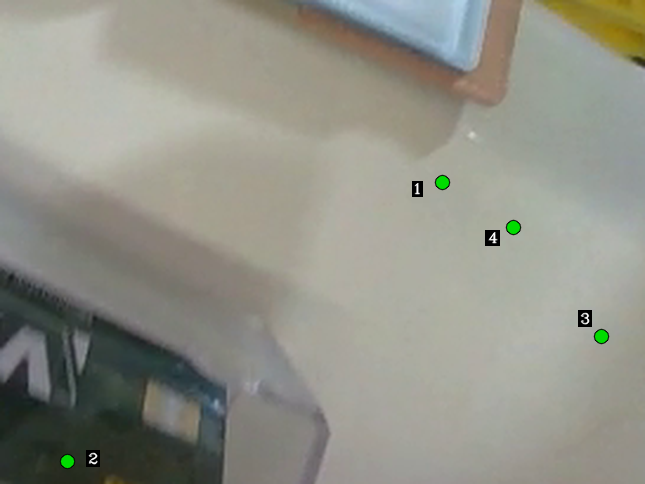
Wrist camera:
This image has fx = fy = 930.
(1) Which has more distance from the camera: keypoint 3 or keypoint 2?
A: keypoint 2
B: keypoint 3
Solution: B
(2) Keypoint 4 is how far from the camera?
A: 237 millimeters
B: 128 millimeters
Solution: A
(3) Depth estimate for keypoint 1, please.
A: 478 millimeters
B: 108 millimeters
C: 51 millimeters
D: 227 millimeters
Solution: D
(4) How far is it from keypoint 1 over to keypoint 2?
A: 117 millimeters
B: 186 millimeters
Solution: A
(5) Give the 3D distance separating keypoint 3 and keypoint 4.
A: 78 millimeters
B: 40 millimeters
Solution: B
